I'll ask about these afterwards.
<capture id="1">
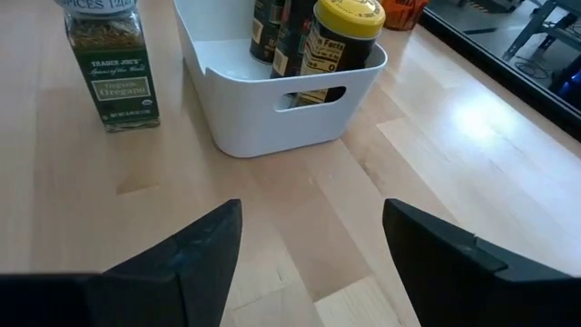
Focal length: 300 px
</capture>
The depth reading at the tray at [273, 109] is 19.7cm.
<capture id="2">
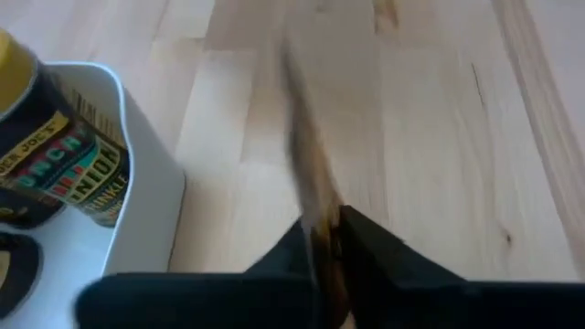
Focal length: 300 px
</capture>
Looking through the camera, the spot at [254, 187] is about 18.7cm away.
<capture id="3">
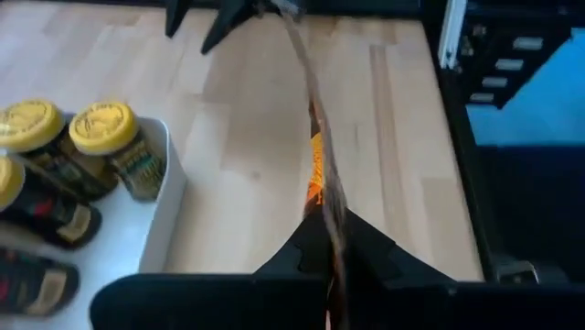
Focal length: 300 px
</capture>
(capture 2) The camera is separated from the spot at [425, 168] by 18.2cm.
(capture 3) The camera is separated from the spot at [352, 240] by 7.7cm.
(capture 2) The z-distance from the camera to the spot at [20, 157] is 10.7cm.
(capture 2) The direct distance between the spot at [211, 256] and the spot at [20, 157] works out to 10.0cm.
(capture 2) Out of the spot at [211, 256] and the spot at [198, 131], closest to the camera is the spot at [211, 256].
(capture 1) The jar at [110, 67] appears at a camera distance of 19.2cm.
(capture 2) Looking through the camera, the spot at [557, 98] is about 19.5cm away.
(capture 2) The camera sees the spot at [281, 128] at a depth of 20.3cm.
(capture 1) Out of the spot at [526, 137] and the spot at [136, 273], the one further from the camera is the spot at [526, 137].
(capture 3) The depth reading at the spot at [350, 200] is 32.9cm.
